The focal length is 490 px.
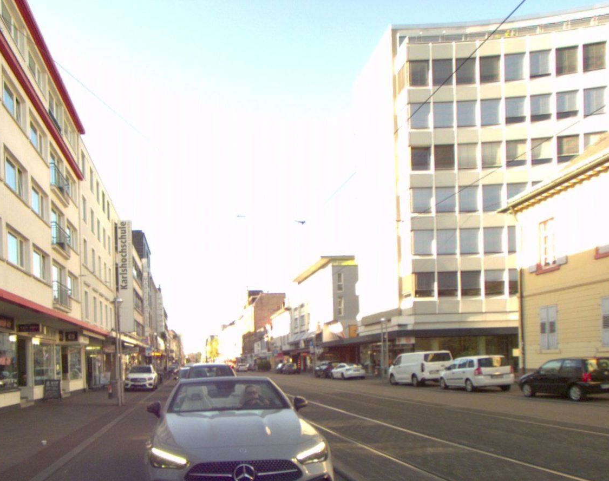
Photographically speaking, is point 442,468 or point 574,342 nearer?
point 442,468

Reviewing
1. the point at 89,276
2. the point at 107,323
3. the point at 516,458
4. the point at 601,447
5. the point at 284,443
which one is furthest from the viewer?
the point at 107,323

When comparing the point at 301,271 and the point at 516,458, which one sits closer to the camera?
the point at 516,458

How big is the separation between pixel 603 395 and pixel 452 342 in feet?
98.4

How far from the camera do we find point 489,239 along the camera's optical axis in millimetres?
41881

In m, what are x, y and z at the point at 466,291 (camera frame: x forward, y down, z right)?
(43.78, 4.49, 12.74)

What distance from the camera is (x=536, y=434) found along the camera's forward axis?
33.8ft

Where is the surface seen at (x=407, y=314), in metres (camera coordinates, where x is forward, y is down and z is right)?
(40.57, 5.90, 7.68)

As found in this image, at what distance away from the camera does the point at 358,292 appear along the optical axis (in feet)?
170

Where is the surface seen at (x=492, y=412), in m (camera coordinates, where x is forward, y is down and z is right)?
(15.42, 5.17, 5.56)

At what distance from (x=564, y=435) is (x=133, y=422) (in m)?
10.6

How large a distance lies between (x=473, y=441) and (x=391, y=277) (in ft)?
112

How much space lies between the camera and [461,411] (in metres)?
14.8

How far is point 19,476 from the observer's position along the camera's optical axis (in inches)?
249

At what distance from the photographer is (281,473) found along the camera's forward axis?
397cm

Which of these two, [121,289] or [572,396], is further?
[121,289]

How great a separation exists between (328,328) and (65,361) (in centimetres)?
4275

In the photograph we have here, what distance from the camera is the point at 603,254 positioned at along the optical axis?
22963 mm

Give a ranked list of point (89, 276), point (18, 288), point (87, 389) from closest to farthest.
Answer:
point (18, 288) < point (87, 389) < point (89, 276)

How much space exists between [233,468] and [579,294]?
917 inches

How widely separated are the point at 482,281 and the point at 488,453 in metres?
34.5

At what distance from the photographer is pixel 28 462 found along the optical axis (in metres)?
7.26

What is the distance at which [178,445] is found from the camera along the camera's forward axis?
442cm
